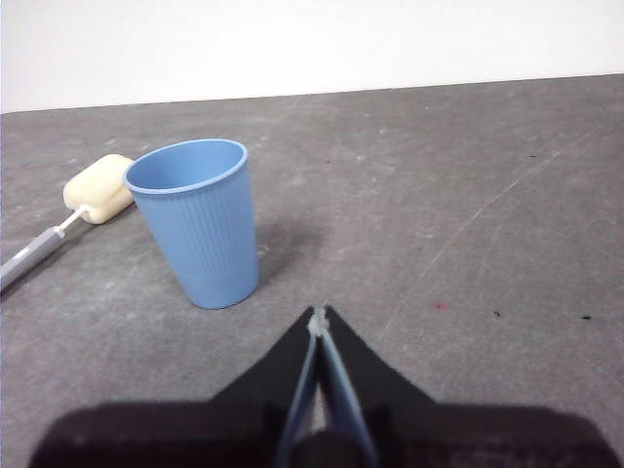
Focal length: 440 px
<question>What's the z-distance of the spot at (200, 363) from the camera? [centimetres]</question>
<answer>Around 28.4 cm</answer>
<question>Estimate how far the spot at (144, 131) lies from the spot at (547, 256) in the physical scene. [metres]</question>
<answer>Around 0.613 m</answer>
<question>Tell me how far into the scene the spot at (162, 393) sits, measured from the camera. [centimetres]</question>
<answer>Around 26.8 cm</answer>
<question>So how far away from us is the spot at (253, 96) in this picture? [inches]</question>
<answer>Around 31.2 in</answer>
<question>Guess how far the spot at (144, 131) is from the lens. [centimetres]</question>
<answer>Around 70.4 cm</answer>
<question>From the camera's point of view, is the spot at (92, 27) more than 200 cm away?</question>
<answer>Nope</answer>
